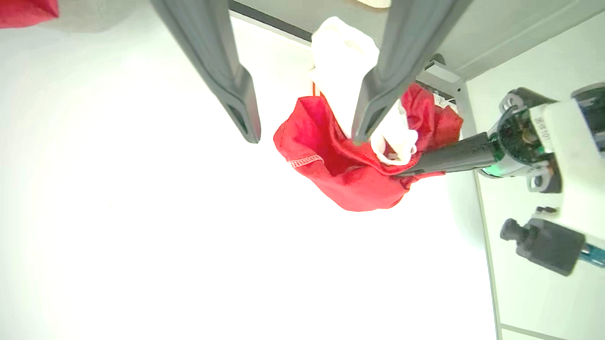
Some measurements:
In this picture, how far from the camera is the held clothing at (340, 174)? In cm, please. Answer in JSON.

{"result_cm": 19.2}

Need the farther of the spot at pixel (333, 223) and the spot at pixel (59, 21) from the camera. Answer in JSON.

{"result": "spot at pixel (333, 223)"}

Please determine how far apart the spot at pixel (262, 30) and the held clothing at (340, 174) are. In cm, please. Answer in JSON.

{"result_cm": 63.7}

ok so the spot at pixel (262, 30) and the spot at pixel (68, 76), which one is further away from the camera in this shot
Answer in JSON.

{"result": "spot at pixel (262, 30)"}

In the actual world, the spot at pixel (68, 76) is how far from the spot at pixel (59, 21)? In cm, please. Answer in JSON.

{"result_cm": 15.3}

